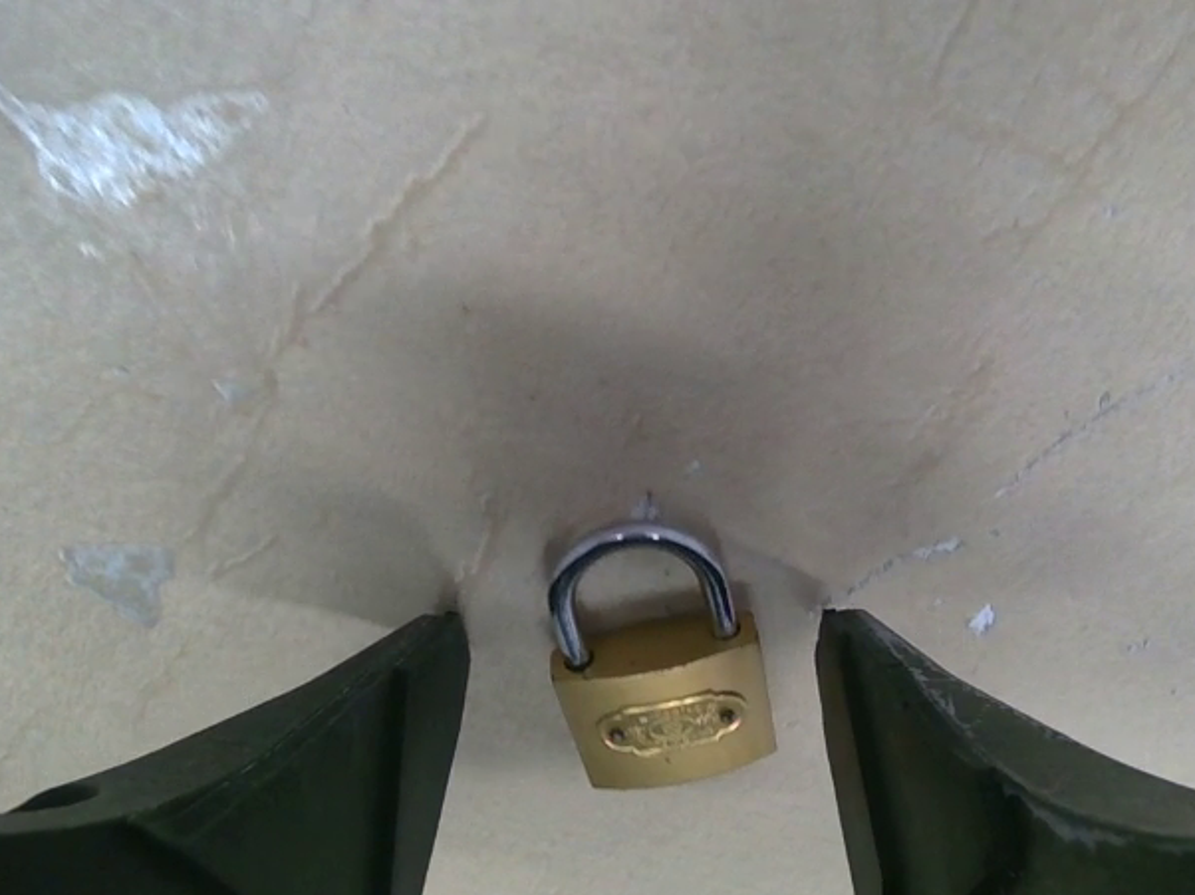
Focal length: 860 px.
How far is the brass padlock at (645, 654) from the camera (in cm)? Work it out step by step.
Real size ~ 3.6 cm
Endpoints: (553, 673), (757, 632)
Size in pixels = sqrt((757 - 553)**2 + (673 - 632)**2) = 208 px
Distance from the camera = focal length * real size / size in pixels = 860 * 3.6 / 208 = 14.9 cm
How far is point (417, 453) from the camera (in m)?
0.13
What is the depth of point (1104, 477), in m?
0.15
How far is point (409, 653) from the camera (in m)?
0.12
